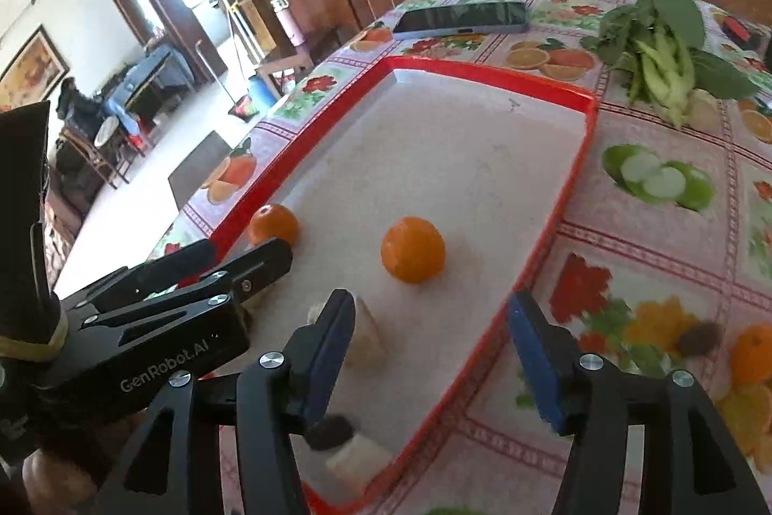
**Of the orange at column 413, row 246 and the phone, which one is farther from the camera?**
The phone

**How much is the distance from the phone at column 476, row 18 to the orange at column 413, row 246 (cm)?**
Approximately 31.0 cm

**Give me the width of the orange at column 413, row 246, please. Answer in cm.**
Approximately 3.4 cm

